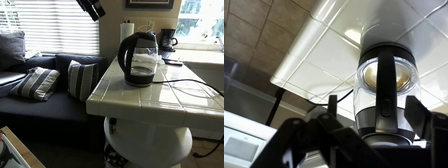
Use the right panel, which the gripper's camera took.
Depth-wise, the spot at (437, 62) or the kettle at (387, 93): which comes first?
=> kettle at (387, 93)
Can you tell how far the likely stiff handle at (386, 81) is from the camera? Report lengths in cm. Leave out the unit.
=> 32
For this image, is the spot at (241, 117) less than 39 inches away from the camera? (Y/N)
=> N
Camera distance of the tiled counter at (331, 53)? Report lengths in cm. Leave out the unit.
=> 52
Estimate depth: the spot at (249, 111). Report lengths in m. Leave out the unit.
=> 2.39
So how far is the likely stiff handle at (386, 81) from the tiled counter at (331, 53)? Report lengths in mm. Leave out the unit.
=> 238
